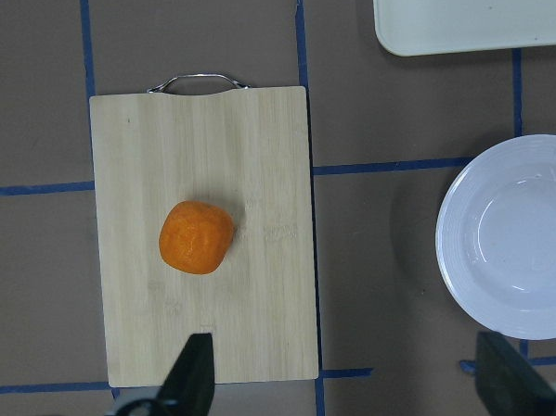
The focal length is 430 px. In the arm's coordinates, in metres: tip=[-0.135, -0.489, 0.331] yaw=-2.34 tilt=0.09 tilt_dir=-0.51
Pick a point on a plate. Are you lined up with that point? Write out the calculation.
Plate: at (514, 233)
Spot straight below the gripper: (319, 240)
Error right in the image ≈ 0.226 m
Error up in the image ≈ 0.006 m
Image right, in the arm's axes = (cos(yaw), sin(yaw)) = (cos(-2.34), sin(-2.34)) = (-0.696, -0.718)
Image up, in the arm's axes = (-sin(yaw), cos(yaw)) = (0.718, -0.696)
Move = error right × image right + error up × image up = 0.226 × (-0.696, -0.718) + 0.006 × (0.718, -0.696) = (-0.153, -0.166) m
New position = tip + move = (-0.135, -0.489) + (-0.153, -0.166) = (-0.288, -0.655) m
Distance to move = √((-0.153)² + (-0.166)²) = 0.226 m
Lined up (within 0.02 m)? 0.226 ≥ 0.02, so no
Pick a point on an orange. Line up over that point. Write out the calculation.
Orange: at (197, 233)
Spot straight below the gripper: (319, 240)
Error right in the image ≈ -0.125 m
Error up in the image ≈ 0.018 m
Image right, in the arm's axes = (cos(yaw), sin(yaw)) = (cos(-2.34), sin(-2.34)) = (-0.696, -0.718)
Image up, in the arm's axes = (-sin(yaw), cos(yaw)) = (0.718, -0.696)
Move = error right × image right + error up × image up = -0.125 × (-0.696, -0.718) + 0.018 × (0.718, -0.696) = (0.100, 0.077) m
New position = tip + move = (-0.135, -0.489) + (0.100, 0.077) = (-0.035, -0.412) m
Distance to move = √(0.100² + 0.077²) = 0.126 m
Lined up before moving (within 0.02 m)? 0.126 ≥ 0.02, so no
